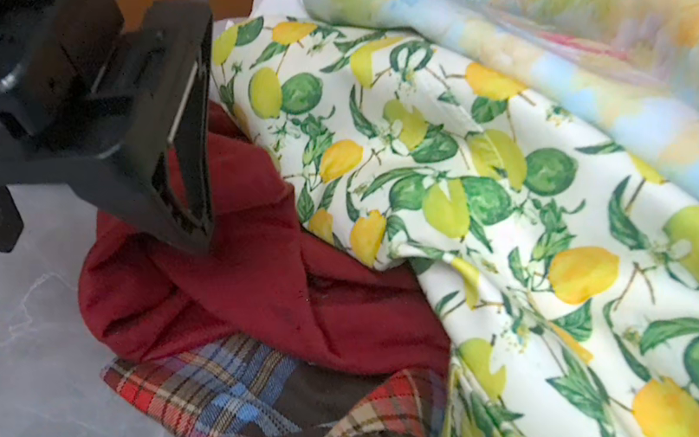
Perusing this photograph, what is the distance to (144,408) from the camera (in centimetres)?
22.4

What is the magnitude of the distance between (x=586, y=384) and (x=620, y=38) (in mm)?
225

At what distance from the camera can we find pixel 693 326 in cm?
20.0

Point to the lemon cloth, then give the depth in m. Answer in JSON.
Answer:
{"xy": [557, 246], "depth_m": 0.229}

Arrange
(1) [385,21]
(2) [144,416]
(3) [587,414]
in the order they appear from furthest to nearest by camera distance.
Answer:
1. (1) [385,21]
2. (2) [144,416]
3. (3) [587,414]

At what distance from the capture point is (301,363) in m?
0.246

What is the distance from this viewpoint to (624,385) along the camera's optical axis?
8.27 inches

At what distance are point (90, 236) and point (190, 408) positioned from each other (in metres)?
0.131

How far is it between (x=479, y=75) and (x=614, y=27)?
0.521ft

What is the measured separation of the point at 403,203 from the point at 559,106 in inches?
2.47

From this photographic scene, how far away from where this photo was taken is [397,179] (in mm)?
244

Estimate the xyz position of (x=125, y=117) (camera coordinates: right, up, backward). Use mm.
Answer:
(-53, 22, -129)

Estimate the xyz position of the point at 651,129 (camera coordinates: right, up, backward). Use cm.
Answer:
(9.6, 2.7, -21.5)

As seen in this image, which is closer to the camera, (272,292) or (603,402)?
(603,402)

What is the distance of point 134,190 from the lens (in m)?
0.129

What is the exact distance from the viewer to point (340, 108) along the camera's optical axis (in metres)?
0.272

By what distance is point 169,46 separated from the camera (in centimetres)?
14.4

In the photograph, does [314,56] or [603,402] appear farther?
[314,56]
